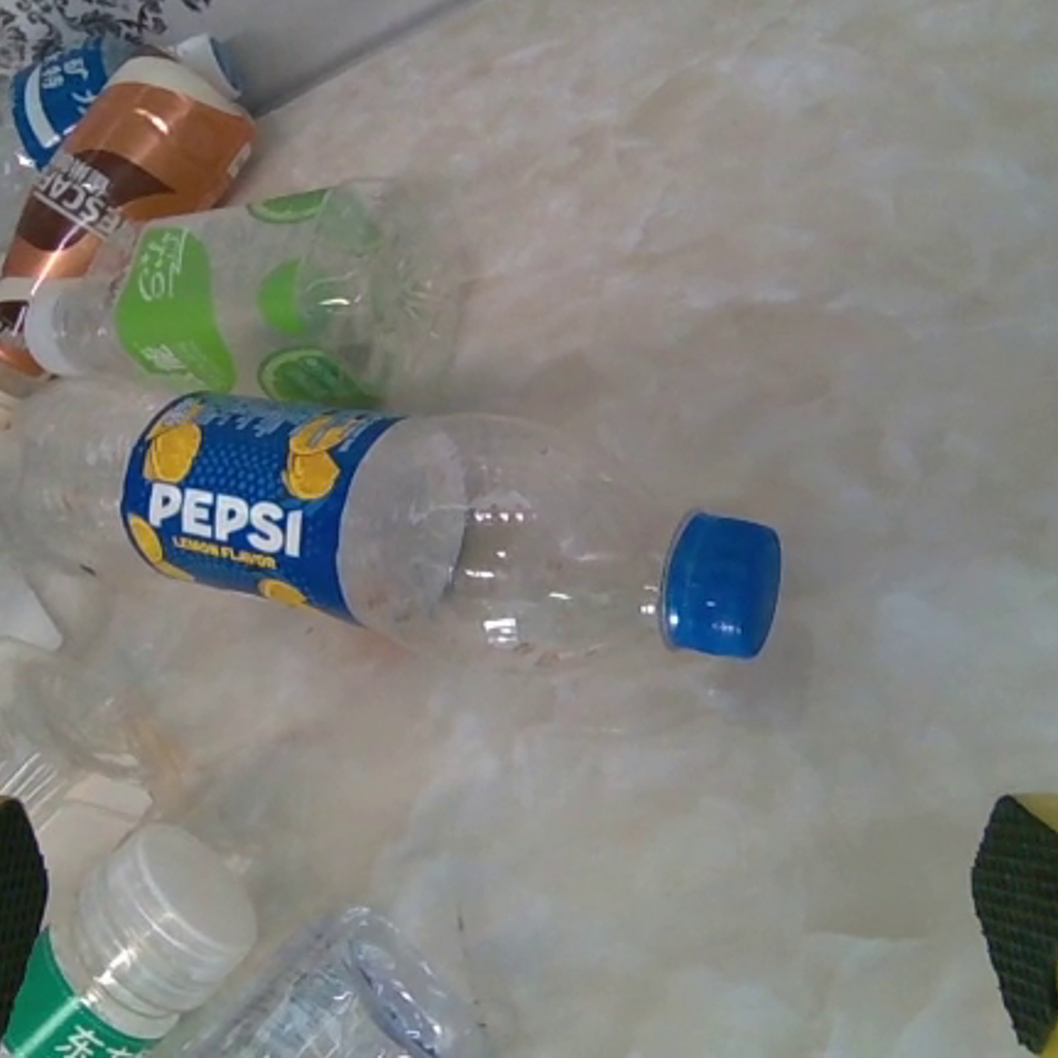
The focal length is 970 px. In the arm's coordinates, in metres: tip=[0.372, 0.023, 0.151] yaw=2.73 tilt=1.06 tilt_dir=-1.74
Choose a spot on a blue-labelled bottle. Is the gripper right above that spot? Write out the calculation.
Blue-labelled bottle: at (443, 531)
Spot straight below the gripper: (770, 972)
Offset right in the image ≈ -0.054 m
Offset up in the image ≈ 0.090 m
Image right, in the arm's axes = (cos(yaw), sin(yaw)) = (cos(2.73), sin(2.73)) = (-0.916, 0.400)
Image up, in the arm's axes = (-sin(yaw), cos(yaw)) = (-0.400, -0.916)
Move = offset right × image right + offset up × image up = -0.054 × (-0.916, 0.400) + 0.090 × (-0.400, -0.916) = (0.013, -0.104) m
Target = tip + move = (0.372, 0.023) + (0.013, -0.104) = (0.385, -0.081) m
Length of the move = √(0.013² + (-0.104)²) = 0.105 m
Lined up (within 0.02 m)? 0.105 ≥ 0.02, so no
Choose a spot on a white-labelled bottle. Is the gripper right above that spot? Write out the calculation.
White-labelled bottle: at (312, 295)
Spot straight below the gripper: (770, 972)
Offset right in the image ≈ -0.095 m
Offset up in the image ≈ 0.175 m
Image right, in the arm's axes = (cos(yaw), sin(yaw)) = (cos(2.73), sin(2.73)) = (-0.916, 0.400)
Image up, in the arm's axes = (-sin(yaw), cos(yaw)) = (-0.400, -0.916)
Move = offset right × image right + offset up × image up = -0.095 × (-0.916, 0.400) + 0.175 × (-0.400, -0.916) = (0.017, -0.198) m
Target = tip + move = (0.372, 0.023) + (0.017, -0.198) = (0.389, -0.175) m
Length of the move = √(0.017² + (-0.198)²) = 0.199 m
Lined up (within 0.02 m)? 0.199 ≥ 0.02, so no
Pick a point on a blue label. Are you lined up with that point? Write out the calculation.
Blue label: at (236, 482)
Spot straight below the gripper: (770, 972)
Offset right in the image ≈ -0.108 m
Offset up in the image ≈ 0.111 m
Image right, in the arm's axes = (cos(yaw), sin(yaw)) = (cos(2.73), sin(2.73)) = (-0.916, 0.400)
Image up, in the arm's axes = (-sin(yaw), cos(yaw)) = (-0.400, -0.916)
Move = offset right × image right + offset up × image up = -0.108 × (-0.916, 0.400) + 0.111 × (-0.400, -0.916) = (0.055, -0.145) m
Target = tip + move = (0.372, 0.023) + (0.055, -0.145) = (0.427, -0.122) m
Length of the move = √(0.055² + (-0.145)²) = 0.155 m
Lined up (within 0.02 m)? 0.155 ≥ 0.02, so no
